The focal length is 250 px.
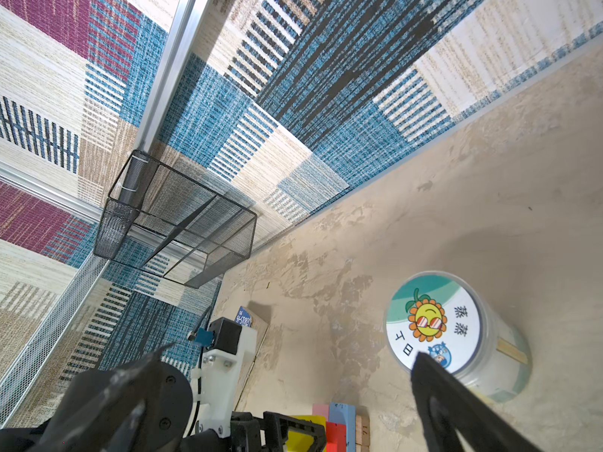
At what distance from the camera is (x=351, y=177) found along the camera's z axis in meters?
0.547

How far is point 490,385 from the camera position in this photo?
201 millimetres

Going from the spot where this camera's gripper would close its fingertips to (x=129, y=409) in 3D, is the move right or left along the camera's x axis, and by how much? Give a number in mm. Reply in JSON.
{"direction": "left", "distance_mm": 45}

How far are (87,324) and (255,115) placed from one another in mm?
712

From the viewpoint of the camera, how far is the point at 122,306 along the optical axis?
0.748 metres

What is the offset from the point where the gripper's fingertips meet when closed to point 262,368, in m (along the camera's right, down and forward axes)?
(-0.070, 0.212, 0.402)

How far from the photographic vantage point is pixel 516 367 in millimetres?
207

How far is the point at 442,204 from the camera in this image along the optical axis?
14.03 inches

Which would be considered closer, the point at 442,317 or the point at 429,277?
the point at 442,317

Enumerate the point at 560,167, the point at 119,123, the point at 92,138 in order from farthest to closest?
the point at 92,138 → the point at 119,123 → the point at 560,167

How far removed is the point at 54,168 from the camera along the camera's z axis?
0.640m

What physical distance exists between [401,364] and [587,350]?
5.30 inches

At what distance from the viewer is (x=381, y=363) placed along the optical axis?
0.322m

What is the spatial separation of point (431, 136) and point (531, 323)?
0.308 metres

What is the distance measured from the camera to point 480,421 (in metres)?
0.066

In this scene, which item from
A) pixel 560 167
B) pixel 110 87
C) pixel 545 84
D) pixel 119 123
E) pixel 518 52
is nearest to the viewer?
pixel 560 167

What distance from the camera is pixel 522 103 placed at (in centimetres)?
33.5

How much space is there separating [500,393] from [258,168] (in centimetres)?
50.0

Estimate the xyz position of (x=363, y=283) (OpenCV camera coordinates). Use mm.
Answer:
(94, 83, 400)

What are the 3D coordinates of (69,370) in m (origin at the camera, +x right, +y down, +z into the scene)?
(-0.598, 0.348, 0.625)

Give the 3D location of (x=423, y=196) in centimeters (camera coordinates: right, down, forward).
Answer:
(17.9, -4.1, 38.5)

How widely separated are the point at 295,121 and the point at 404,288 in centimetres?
34.0

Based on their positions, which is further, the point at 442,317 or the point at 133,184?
the point at 133,184

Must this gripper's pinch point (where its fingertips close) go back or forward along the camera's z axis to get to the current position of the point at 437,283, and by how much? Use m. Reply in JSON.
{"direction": "forward", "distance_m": 0.127}

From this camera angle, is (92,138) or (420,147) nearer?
(420,147)

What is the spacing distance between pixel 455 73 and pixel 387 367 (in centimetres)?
38.7

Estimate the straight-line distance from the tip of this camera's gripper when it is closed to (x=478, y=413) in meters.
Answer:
0.058
